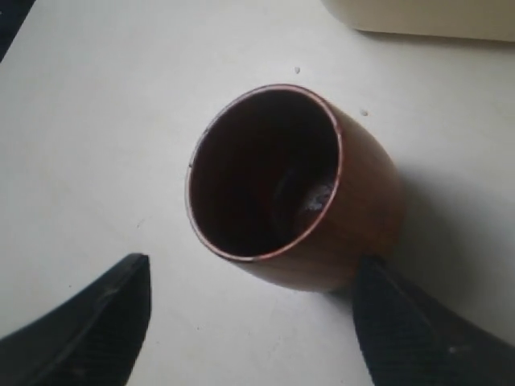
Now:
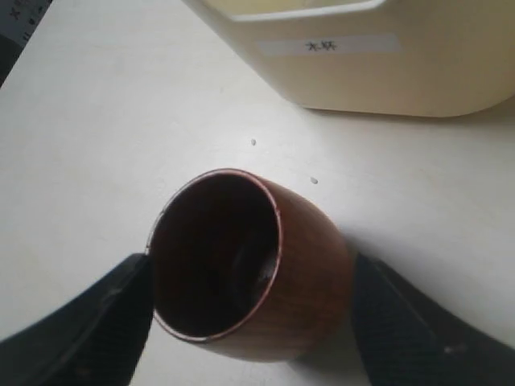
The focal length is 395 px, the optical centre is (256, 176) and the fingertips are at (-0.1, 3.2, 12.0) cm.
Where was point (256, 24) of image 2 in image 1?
out of view
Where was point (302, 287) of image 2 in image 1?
[356, 215]
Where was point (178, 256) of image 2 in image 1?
[220, 178]
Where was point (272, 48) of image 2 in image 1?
out of view
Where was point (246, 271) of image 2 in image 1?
[286, 201]
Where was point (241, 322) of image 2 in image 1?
[291, 244]
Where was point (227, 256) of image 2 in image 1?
[268, 183]
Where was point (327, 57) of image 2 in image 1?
out of view
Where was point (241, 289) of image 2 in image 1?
[279, 219]
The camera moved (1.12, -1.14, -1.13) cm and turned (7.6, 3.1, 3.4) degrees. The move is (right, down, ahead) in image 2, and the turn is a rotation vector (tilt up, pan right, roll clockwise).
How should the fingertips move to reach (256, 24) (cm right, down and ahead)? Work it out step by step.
Match in image 1: out of view, so can't triangulate
Estimated depth ≈ 16.8 cm
Right of the camera = (x − centre x) × depth / focal length = (256 − 256) × 16.8 / 395 = 0.0 cm
Down from the camera = (y − centre y) × depth / focal length = (24 − 176) × 16.8 / 395 = -6.5 cm
From the fingertips = (right, down, depth) − fingertips = (0.0, -6.5, 16.8) − (-0.1, 3.2, 12.0) = (0.1, -9.7, 4.8) cm
Would the fingertips close on that exact spot? no
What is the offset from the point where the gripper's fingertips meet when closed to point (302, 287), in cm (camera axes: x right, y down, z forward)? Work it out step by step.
Match in image 1: (356, 215)
Lens distortion: small
With the camera's turn undone = (356, 215) rotated by (-7.6, -3.1, -3.4) degrees = (339, 263)
Parallax in x = 339 − 302 = 37 px
Pixels from centre = 339 − 256 = 83 px
Depth = (focal length × move right − pixels from centre × move ahead) / parallax = (395 × 1.12 − 83 × (-1.13)) / 37 = (442.4 − (-93.79)) / 37 = 536.19 / 37 = 14.5 cm
Right of the camera = (x − centre x) × depth / focal length = (302 − 256) × 14.5 / 395 = 1.7 cm
Down from the camera = (y − centre y) × depth / focal length = (287 − 176) × 14.5 / 395 = 4.1 cm
From the fingertips = (right, down, depth) − fingertips = (1.7, 4.1, 14.5) − (-0.1, 3.2, 12.0) = (1.8, 0.9, 2.5) cm
Would the fingertips close on that exact spot? no
